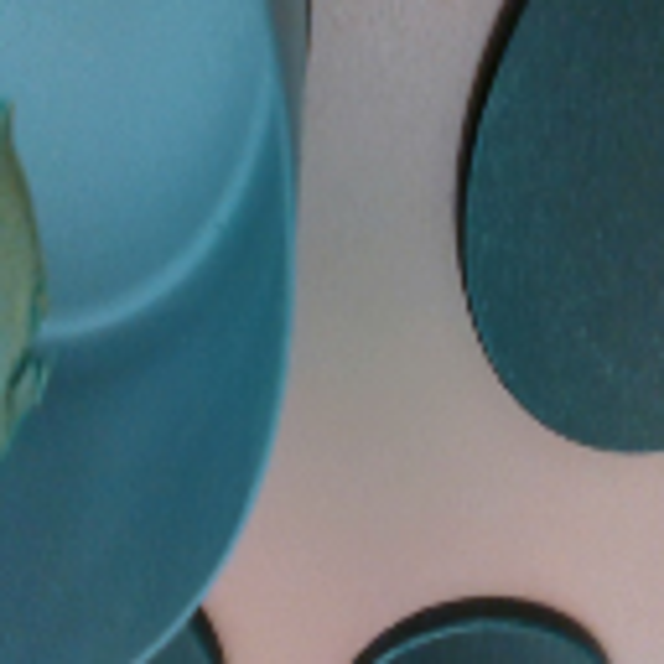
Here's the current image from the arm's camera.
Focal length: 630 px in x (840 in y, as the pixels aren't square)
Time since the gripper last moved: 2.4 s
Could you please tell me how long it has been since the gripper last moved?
It has been 2.4 s since the gripper last moved.
What is the depth value of the pinkish board near column 376, row 391 in inches? No need to be exact.
Roughly 4 inches.
Tell me how far it is between the point at column 547, row 485 and the point at column 313, row 236. Answer in inches. No need to be exact.
About 2 inches, straight-line.
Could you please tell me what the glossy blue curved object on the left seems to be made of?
It seems to be made of smooth plastic.
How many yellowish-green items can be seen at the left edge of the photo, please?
Just one
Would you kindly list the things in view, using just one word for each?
Dish, surface, circles, fragment
